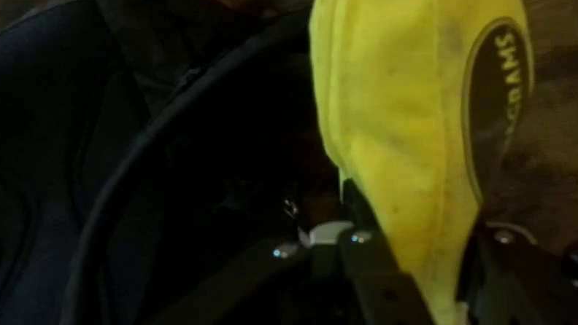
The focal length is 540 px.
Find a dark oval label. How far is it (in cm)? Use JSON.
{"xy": [497, 87], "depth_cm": 12.8}
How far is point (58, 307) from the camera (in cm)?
37.8
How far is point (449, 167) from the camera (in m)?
0.130
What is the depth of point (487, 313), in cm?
12.5
